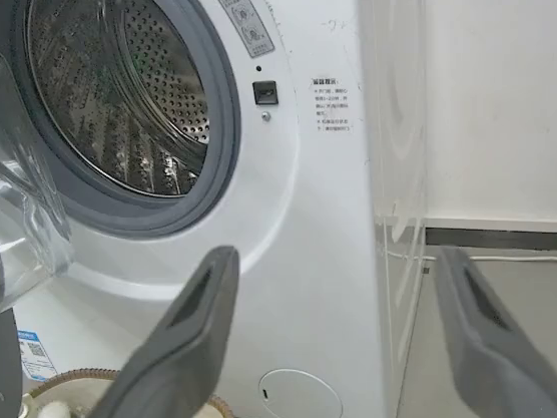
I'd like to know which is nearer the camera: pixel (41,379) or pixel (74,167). pixel (74,167)
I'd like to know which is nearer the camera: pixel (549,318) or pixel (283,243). pixel (283,243)
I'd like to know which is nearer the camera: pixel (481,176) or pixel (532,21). pixel (532,21)
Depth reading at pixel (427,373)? 74 cm
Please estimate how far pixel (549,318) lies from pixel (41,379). 86 cm
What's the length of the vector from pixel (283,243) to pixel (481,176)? 60 cm
